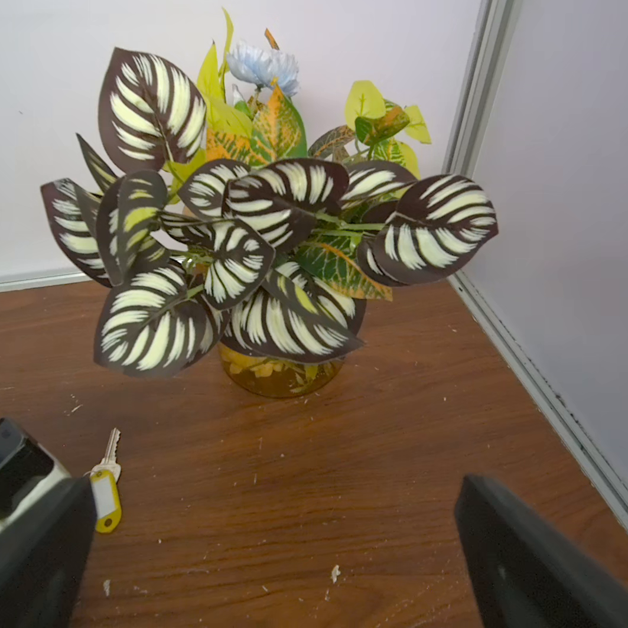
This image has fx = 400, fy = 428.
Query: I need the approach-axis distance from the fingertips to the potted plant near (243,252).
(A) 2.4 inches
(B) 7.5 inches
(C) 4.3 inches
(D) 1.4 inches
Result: (C)
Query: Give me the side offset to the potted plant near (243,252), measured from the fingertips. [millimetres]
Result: 14 millimetres left
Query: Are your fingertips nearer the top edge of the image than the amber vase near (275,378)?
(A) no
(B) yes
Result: (A)
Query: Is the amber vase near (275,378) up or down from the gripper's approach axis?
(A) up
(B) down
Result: (B)
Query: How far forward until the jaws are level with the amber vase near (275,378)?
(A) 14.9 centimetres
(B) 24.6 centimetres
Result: (B)
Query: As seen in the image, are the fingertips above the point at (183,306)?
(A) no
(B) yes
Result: (A)
